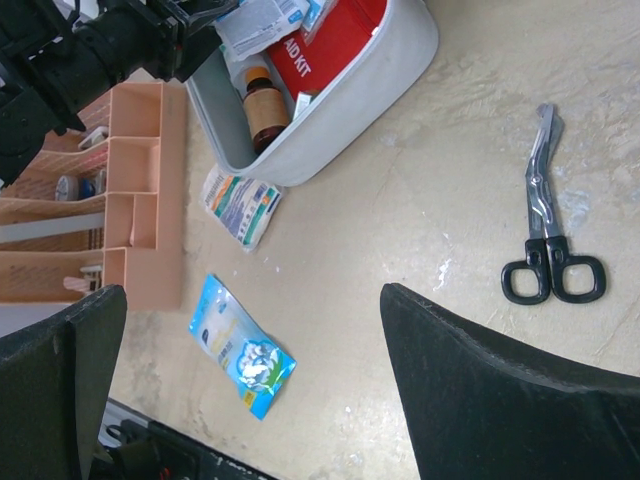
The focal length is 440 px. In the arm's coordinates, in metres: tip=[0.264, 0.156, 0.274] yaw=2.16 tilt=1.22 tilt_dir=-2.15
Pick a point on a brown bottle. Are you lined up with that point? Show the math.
Brown bottle: at (265, 107)
Spot straight below the gripper: (504, 302)
Error right in the picture ≈ -0.198 m
Error up in the picture ≈ 0.207 m
Picture right, in the arm's axes = (cos(yaw), sin(yaw)) = (cos(2.16), sin(2.16)) = (-0.556, 0.831)
Picture up, in the arm's axes = (-sin(yaw), cos(yaw)) = (-0.831, -0.556)
Move = error right * picture right + error up * picture up = -0.198 * (-0.556, 0.831) + 0.207 * (-0.831, -0.556) = (-0.062, -0.280) m
New position = tip + move = (0.264, 0.156) + (-0.062, -0.280) = (0.202, -0.124) m
Distance to move = sqrt((-0.062)^2 + (-0.280)^2) = 0.287 m
Lined up (within 0.02 m)? 0.287 >= 0.02, so no
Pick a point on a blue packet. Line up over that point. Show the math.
Blue packet: at (256, 364)
Spot straight below the gripper: (504, 302)
Error right in the picture ≈ -0.255 m
Error up in the picture ≈ -0.065 m
Picture right, in the arm's axes = (cos(yaw), sin(yaw)) = (cos(2.16), sin(2.16)) = (-0.556, 0.831)
Picture up, in the arm's axes = (-sin(yaw), cos(yaw)) = (-0.831, -0.556)
Move = error right * picture right + error up * picture up = -0.255 * (-0.556, 0.831) + (-0.065) * (-0.831, -0.556) = (0.196, -0.176) m
New position = tip + move = (0.264, 0.156) + (0.196, -0.176) = (0.460, -0.020) m
Distance to move = sqrt(0.196^2 + (-0.176)^2) = 0.263 m
Lined up to begin with (within 0.02 m)? 0.263 >= 0.02, so no
